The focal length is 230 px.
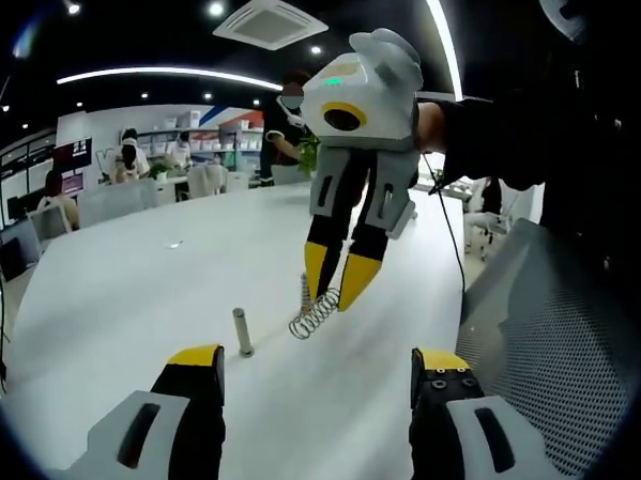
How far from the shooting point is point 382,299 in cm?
31.8

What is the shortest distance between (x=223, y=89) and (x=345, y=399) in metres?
6.029

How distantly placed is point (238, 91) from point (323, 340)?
5.990 m

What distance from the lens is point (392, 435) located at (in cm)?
12.4

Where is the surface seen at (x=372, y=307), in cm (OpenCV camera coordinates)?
(7.3, 9.3, 30.0)

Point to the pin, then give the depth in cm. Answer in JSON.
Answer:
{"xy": [243, 330], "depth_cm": 19.6}

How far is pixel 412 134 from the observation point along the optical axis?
0.450 feet

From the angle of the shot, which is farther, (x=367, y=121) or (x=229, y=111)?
(x=229, y=111)

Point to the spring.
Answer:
(315,314)

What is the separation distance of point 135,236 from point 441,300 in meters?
0.784

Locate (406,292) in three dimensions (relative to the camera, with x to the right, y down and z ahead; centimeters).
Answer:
(13.6, 8.3, 33.6)

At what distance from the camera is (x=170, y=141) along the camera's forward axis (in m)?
3.996

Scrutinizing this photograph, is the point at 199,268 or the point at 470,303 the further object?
the point at 199,268

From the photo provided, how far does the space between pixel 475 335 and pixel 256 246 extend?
45.0cm

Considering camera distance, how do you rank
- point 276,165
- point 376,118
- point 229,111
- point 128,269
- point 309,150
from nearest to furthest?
point 376,118
point 128,269
point 309,150
point 276,165
point 229,111

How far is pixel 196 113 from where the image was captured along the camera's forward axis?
4.161m

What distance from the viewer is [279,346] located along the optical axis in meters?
0.224

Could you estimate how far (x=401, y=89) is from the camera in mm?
111

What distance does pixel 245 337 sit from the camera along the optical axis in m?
0.200
